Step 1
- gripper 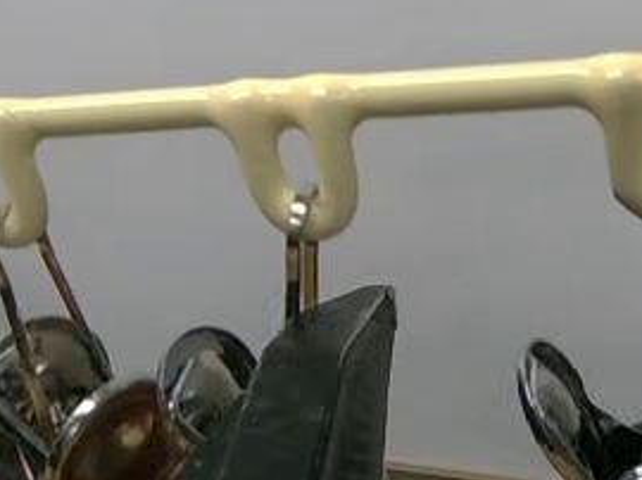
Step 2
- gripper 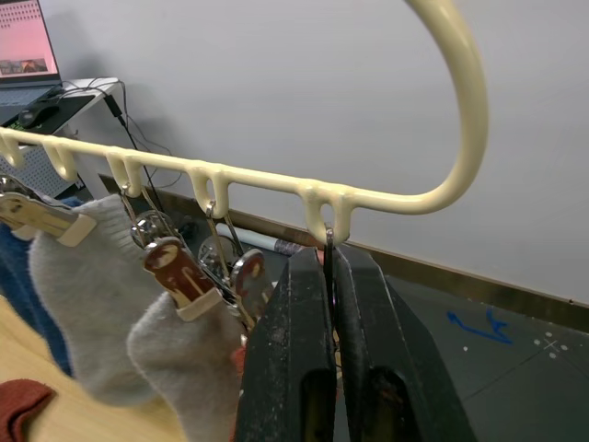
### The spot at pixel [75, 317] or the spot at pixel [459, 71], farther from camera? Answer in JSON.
{"estimate": "spot at pixel [75, 317]"}

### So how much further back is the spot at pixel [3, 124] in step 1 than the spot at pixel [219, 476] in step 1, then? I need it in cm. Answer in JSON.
{"estimate_cm": 7.6}

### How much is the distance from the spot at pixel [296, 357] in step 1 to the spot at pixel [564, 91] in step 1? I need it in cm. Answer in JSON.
{"estimate_cm": 4.8}

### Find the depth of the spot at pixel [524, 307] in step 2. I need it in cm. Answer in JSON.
{"estimate_cm": 104.1}

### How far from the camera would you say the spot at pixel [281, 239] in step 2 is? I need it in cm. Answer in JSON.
{"estimate_cm": 130.4}

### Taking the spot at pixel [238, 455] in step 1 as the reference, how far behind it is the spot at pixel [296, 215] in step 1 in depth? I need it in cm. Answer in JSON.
{"estimate_cm": 5.6}

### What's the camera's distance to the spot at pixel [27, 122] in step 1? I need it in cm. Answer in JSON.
{"estimate_cm": 14.7}

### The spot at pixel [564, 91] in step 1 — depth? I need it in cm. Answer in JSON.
{"estimate_cm": 10.7}

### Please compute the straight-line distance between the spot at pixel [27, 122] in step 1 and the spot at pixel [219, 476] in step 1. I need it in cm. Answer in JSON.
{"estimate_cm": 9.1}

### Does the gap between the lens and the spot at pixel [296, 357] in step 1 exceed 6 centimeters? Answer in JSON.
{"estimate": true}

